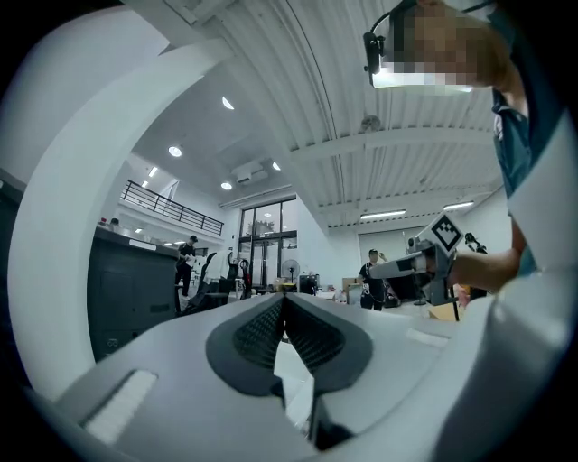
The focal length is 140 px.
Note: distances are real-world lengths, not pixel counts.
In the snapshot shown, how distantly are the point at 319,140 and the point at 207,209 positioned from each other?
6385mm

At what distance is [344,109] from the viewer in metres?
1.189

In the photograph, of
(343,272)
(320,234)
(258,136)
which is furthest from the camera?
(320,234)

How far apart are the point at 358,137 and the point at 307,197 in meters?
1.404

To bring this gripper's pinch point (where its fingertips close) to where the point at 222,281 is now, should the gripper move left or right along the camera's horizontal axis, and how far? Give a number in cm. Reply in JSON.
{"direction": "left", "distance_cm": 67.0}

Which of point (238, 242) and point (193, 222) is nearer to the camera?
point (193, 222)

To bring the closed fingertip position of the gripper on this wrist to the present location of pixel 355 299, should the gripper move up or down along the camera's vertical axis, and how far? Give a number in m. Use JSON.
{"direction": "down", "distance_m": 2.141}

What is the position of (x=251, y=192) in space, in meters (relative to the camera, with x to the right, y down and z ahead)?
(-1.697, -1.779, 6.467)

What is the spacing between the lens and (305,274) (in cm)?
482.6

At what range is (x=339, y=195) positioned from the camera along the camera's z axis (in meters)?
2.993

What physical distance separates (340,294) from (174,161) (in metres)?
7.960

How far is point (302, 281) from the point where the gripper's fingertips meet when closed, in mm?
4536

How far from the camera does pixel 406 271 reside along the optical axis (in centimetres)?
18.4

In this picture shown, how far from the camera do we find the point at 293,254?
5584 mm

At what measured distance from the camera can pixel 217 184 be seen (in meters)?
6.089

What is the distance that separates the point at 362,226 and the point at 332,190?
9.053 ft

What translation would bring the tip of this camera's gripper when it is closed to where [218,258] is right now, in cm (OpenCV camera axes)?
(-76.7, 28.3, 130.1)

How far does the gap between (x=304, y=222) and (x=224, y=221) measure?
4441 mm

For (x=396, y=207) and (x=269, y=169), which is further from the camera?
(x=269, y=169)

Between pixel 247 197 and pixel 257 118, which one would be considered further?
pixel 247 197

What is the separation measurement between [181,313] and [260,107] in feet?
6.832

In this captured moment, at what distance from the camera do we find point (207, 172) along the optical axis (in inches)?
207.32

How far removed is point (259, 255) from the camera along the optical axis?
6106 mm

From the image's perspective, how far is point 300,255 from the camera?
5141mm

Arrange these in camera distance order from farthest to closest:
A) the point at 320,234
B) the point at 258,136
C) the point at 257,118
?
the point at 320,234
the point at 258,136
the point at 257,118

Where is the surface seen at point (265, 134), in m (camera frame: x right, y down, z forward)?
(-0.232, -1.045, 1.326)

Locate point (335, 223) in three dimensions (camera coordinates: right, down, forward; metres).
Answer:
(1.782, -0.190, 4.711)
